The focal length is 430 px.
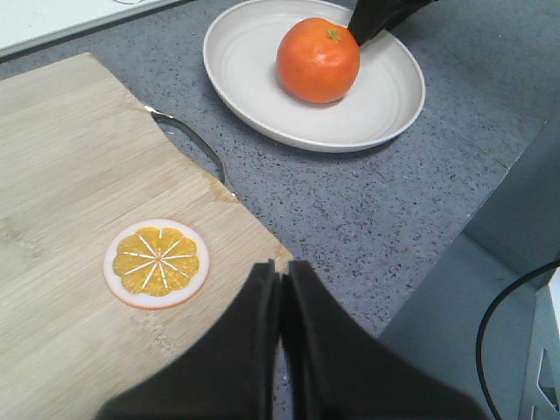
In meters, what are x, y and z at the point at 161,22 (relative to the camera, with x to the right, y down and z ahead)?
(-0.116, -0.164, 0.421)

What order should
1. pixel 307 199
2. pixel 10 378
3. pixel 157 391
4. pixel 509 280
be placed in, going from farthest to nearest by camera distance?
pixel 509 280 > pixel 307 199 > pixel 10 378 > pixel 157 391

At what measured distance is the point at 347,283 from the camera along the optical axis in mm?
287

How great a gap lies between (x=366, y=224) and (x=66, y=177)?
208 mm

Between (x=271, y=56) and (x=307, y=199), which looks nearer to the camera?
(x=307, y=199)

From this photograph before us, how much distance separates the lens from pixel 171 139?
0.333 meters

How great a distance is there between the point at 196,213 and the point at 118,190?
2.06 inches

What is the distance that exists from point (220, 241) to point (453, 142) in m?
0.245

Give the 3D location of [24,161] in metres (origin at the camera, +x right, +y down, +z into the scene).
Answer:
(-0.165, -0.019, 0.280)

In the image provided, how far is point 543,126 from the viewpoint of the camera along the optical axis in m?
0.433

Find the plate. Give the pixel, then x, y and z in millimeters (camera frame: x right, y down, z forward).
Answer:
(385,109), at (97, -75, 399)

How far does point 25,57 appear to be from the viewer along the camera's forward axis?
356mm

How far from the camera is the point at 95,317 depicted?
9.08 inches

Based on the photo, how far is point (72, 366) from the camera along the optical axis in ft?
0.706

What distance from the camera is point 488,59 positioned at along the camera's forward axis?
0.488m

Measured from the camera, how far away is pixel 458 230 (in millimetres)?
332

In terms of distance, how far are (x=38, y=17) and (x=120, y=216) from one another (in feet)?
0.770

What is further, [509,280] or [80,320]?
[509,280]
